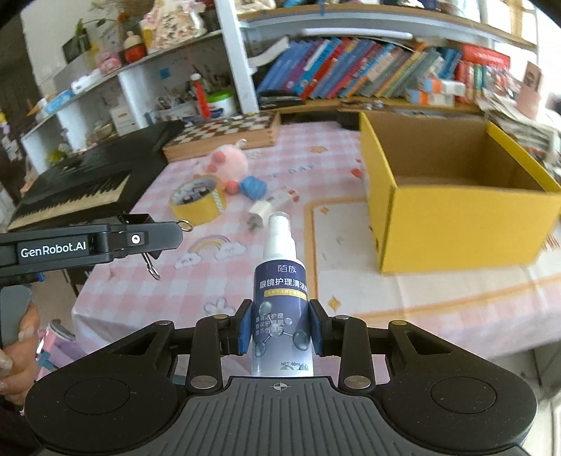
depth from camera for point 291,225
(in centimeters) 36.7
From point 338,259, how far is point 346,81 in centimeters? 59.5
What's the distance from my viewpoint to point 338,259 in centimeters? 30.8
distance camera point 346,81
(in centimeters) 63.4
